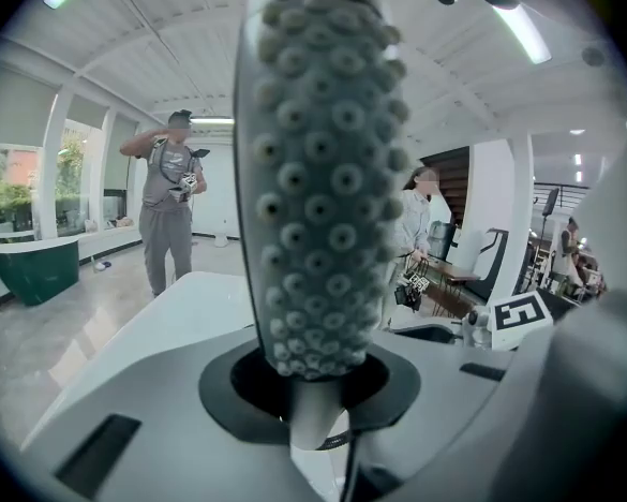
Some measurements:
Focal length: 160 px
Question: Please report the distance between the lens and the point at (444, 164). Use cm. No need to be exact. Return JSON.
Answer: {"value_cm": 261}

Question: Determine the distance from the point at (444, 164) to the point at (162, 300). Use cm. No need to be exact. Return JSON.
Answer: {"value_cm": 446}

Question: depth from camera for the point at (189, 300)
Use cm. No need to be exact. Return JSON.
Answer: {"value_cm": 66}

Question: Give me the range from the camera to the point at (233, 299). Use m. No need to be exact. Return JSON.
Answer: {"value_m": 0.78}

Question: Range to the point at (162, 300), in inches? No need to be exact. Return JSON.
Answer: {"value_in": 23}

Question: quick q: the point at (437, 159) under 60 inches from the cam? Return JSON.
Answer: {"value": false}

